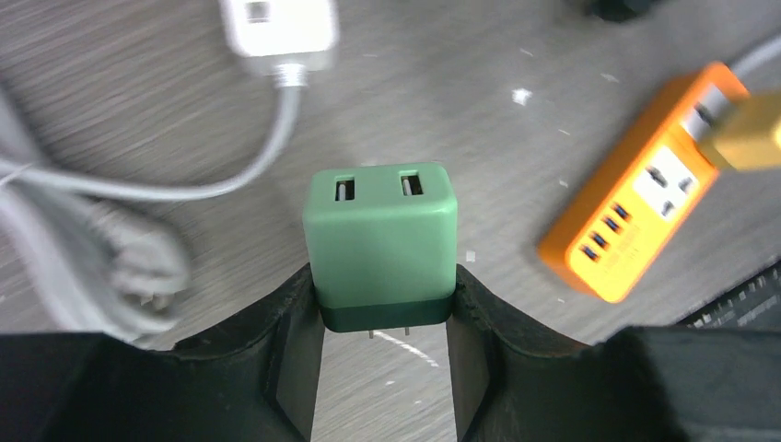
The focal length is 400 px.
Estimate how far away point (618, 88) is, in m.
0.261
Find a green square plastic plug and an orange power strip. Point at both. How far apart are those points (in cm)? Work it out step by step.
Green square plastic plug: at (380, 211), depth ≈ 9.8 cm
Orange power strip: at (603, 243), depth ≈ 23.2 cm
Difference in the image plane ≈ 12.9 cm
Depth difference = 23.2 − 9.8 = 13.4 cm
Distance = √(difference in the image plane² + depth difference²) = √(12.9² + 13.4²) = 18.6 cm
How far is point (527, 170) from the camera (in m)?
0.253
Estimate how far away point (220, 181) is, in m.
0.213
